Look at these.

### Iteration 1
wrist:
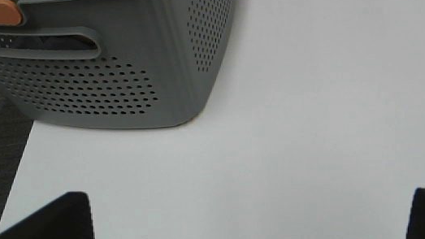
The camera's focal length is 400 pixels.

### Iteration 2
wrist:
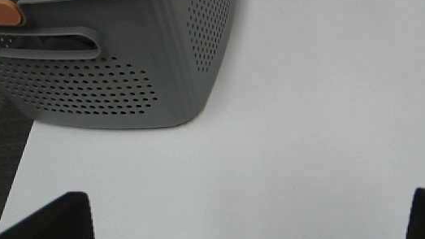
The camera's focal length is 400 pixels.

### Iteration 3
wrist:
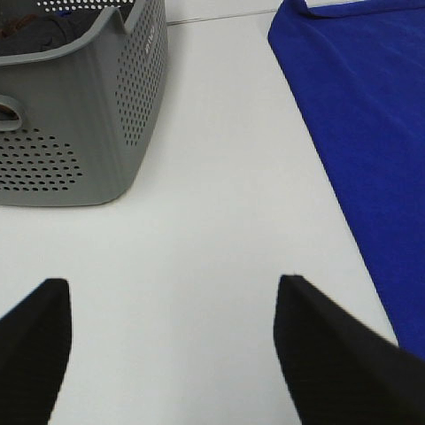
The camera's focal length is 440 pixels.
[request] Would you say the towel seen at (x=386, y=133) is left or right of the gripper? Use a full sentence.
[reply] The towel seen at (x=386, y=133) is positioned to the gripper's right.
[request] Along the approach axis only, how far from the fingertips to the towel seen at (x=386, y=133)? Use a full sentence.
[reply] Looking down the gripper's axis, the fingertips are behind the towel seen at (x=386, y=133) by 37.5 cm.
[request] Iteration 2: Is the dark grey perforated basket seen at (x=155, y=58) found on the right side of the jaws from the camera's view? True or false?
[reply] False.
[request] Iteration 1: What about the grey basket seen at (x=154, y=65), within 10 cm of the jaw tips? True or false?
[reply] False.
